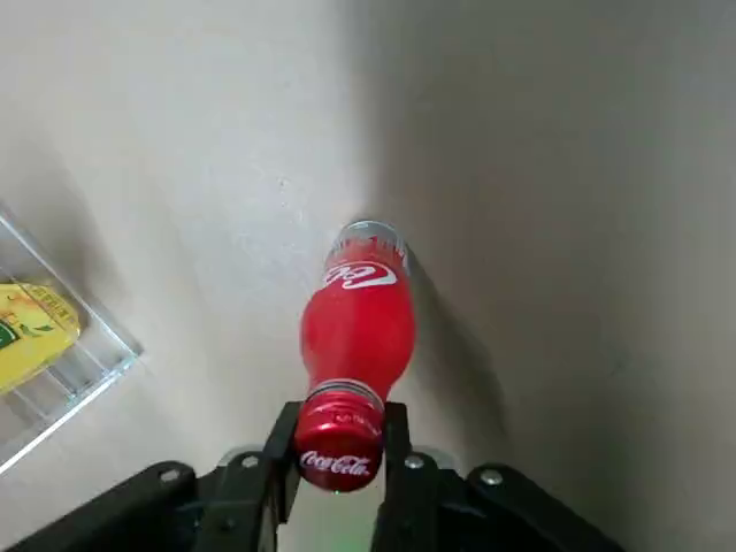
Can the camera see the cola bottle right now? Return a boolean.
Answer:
True
